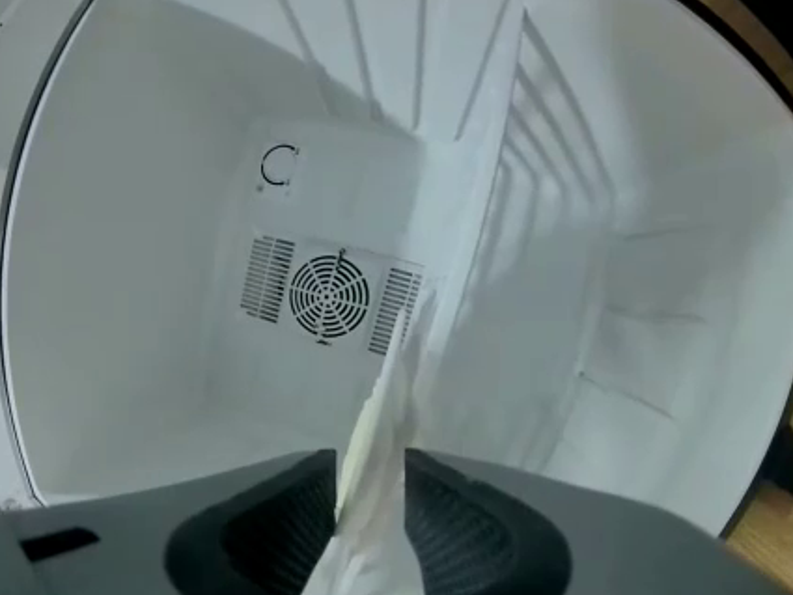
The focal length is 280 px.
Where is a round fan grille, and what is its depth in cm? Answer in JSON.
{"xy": [329, 290], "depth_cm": 26.6}
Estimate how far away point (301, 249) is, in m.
0.27
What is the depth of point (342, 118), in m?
0.23
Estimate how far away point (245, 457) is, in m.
0.24
